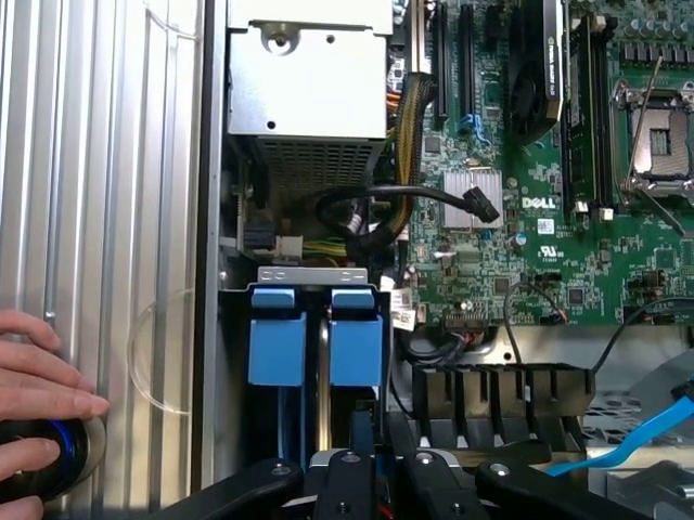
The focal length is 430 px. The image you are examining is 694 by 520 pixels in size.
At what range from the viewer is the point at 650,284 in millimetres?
324

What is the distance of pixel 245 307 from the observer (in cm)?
17.6

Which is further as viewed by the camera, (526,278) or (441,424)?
(526,278)

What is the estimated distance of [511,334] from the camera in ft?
0.92

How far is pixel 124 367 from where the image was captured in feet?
1.05

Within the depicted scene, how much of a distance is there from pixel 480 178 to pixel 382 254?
11.2 centimetres

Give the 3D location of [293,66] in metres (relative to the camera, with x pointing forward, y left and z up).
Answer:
(0.170, 0.021, 0.080)

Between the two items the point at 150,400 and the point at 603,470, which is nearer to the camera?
the point at 603,470

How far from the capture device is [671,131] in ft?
1.11

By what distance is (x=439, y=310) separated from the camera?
316 millimetres

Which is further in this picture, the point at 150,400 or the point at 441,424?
the point at 150,400

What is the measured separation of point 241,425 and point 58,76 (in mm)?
316

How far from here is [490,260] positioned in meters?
0.32

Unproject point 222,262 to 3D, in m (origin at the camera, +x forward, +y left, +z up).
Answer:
(0.171, 0.049, 0.001)

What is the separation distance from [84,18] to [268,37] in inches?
10.51

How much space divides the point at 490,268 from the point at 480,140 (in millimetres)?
98

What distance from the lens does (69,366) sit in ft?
0.98
